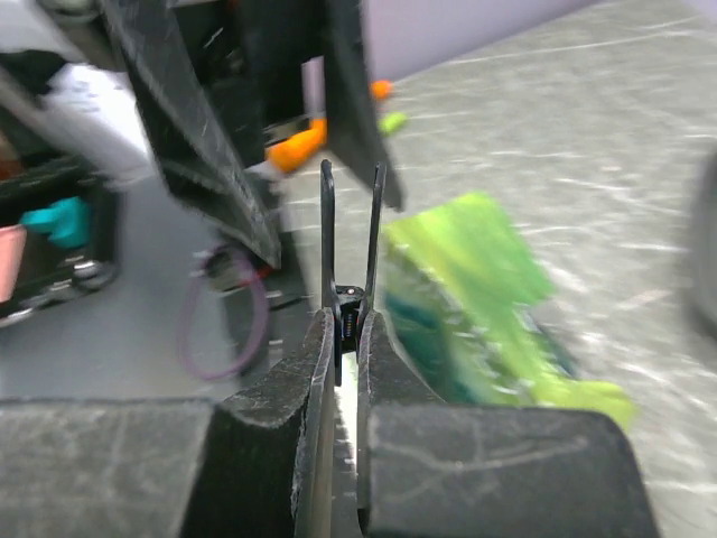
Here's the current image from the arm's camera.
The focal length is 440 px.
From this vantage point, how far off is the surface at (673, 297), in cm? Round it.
Roughly 48 cm.
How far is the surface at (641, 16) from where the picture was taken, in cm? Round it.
Maybe 71 cm.
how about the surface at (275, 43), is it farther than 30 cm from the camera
no
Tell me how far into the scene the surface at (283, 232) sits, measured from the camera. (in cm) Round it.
About 65 cm.
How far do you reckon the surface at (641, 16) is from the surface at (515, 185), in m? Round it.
Close to 0.40 m.
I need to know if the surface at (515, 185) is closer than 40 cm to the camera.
no
